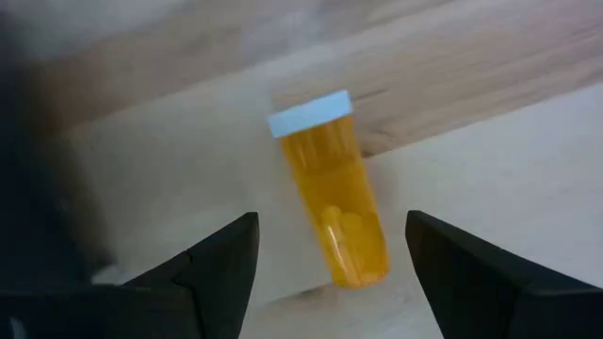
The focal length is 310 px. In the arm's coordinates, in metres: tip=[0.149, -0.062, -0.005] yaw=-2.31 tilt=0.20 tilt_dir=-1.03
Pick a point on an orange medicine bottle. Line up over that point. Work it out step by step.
Orange medicine bottle: pixel (335, 188)
Where the gripper would land: (332, 225)
Error right in the picture ≈ 0.001 m
Error up in the picture ≈ 0.014 m
Picture right, in the arm's axes = (cos(yaw), sin(yaw)) = (cos(-2.31), sin(-2.31)) = (-0.674, -0.739)
Picture up, in the arm's axes = (-sin(yaw), cos(yaw)) = (0.739, -0.674)
Move = error right × picture right + error up × picture up = 0.001 × (-0.674, -0.739) + 0.014 × (0.739, -0.674) = (0.010, -0.010) m
Goal = tip + move = (0.149, -0.062) + (0.010, -0.010) = (0.159, -0.072) m
Distance to move = √(0.010² + (-0.010)²) = 0.014 m
Lined up before the move (within 0.02 m)? 0.014 < 0.02, so yes
